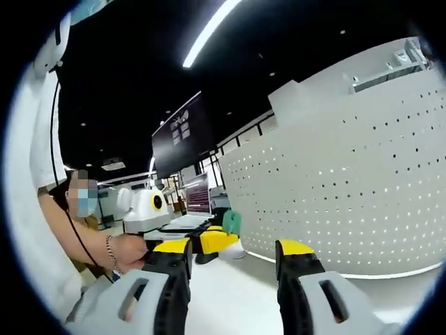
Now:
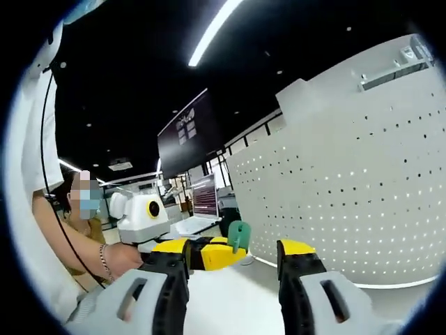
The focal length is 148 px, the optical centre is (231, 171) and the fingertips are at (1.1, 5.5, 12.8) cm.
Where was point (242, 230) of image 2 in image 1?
[234, 219]
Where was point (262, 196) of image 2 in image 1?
[253, 192]
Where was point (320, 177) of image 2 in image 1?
[311, 173]
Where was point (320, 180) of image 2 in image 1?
[311, 175]
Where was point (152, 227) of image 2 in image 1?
[156, 218]
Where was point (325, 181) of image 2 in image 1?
[316, 176]
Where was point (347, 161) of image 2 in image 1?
[337, 158]
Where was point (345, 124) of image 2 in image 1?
[336, 124]
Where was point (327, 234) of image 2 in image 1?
[321, 227]
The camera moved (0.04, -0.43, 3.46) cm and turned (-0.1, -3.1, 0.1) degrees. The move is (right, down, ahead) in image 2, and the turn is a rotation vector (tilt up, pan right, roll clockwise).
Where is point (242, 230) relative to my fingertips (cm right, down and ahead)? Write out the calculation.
Same point in image 1: (234, 219)
Lens distortion: too large to triangulate
Depth ~ 15.4 cm
Right of the camera ~ 1.2 cm
Down from the camera ~ 6.5 cm
From the fingertips = (right, down, depth) - fingertips = (1.2, 6.5, 15.4) - (1.1, 5.5, 12.8) = (0.1, 1.0, 2.6) cm
Would the fingertips close on that exact spot? no
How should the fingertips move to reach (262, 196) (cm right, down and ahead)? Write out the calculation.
Same point in image 1: (253, 192)
Lens distortion: small
Without the rotation = (253, 192) rotated by (0.1, 3.1, -0.1) degrees = (261, 192)
Disparity in y = 192 - 196 = -4 px, too small to triangulate
Depth ~ 37.9 cm
Right of the camera ~ 8.1 cm
Down from the camera ~ 6.5 cm
From the fingertips = (right, down, depth) - fingertips = (8.1, 6.5, 37.9) - (1.1, 5.5, 12.8) = (7.0, 1.0, 25.1) cm
Would the fingertips close on that exact spot? no
